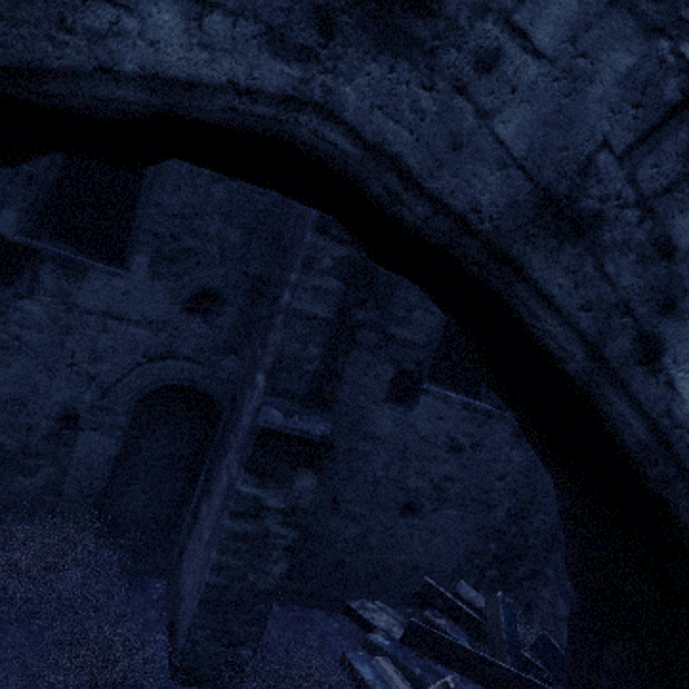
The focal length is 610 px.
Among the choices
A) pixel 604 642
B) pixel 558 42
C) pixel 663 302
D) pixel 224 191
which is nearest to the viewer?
pixel 558 42

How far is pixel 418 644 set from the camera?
20.8 feet

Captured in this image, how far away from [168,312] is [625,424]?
4600 mm

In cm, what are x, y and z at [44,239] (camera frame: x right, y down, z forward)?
(-289, -102, 566)

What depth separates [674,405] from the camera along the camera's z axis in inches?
83.2

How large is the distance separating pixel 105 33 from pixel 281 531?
4119mm

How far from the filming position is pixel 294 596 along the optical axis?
676 cm

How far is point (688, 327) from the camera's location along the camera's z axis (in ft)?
6.85

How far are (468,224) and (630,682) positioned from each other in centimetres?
214

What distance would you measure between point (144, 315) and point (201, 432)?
1.30 meters

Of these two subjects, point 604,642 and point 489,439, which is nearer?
point 604,642

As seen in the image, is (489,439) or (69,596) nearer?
(69,596)

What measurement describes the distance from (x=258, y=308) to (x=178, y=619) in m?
2.84

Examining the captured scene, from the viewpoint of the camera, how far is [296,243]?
17.6 ft

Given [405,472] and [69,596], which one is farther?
[405,472]

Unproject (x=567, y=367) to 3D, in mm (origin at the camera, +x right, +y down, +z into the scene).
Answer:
(716, 65, 2027)

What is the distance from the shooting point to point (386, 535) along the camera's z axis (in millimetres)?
6980

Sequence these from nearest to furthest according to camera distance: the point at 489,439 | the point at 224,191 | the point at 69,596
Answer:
1. the point at 69,596
2. the point at 224,191
3. the point at 489,439

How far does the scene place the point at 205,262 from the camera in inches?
230

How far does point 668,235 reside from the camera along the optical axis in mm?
2016

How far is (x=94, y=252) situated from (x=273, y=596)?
3550 mm

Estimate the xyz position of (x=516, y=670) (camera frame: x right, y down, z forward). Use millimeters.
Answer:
(1559, 2976, 5972)

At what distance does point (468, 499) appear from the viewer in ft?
23.7
